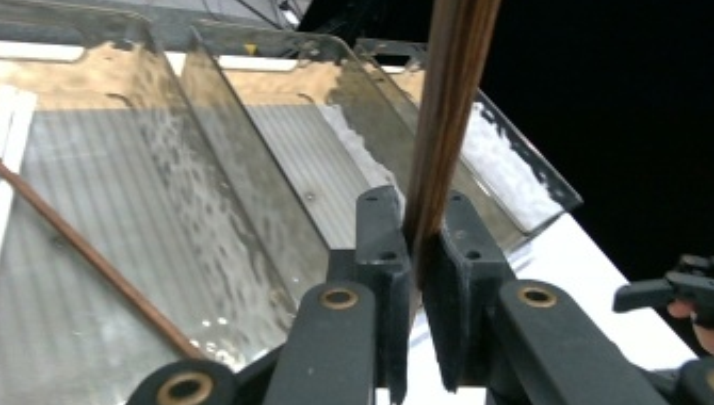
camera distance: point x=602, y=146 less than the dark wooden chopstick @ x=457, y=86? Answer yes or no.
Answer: no
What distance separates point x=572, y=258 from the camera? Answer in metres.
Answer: 0.557 m
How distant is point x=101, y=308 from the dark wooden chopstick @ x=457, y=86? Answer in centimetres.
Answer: 26.4 cm
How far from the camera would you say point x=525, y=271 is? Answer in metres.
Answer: 0.491 m
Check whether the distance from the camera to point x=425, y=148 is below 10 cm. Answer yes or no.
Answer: yes
